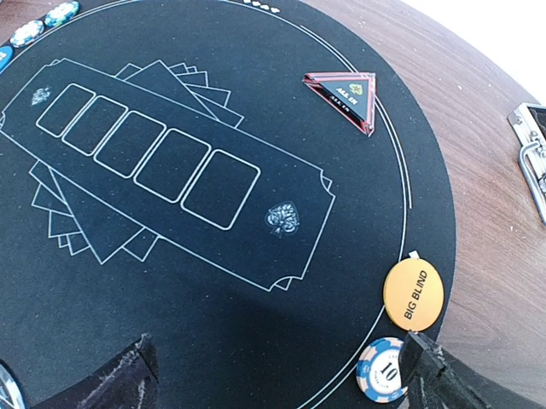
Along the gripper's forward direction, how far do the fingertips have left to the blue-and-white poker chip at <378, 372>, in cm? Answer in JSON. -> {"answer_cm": 2.7}
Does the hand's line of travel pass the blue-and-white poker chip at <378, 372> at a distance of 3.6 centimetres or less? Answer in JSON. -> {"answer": false}
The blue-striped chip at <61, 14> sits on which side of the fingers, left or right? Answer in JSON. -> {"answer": "left"}
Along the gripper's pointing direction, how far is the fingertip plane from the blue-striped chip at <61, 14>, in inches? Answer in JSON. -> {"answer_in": 7.9}
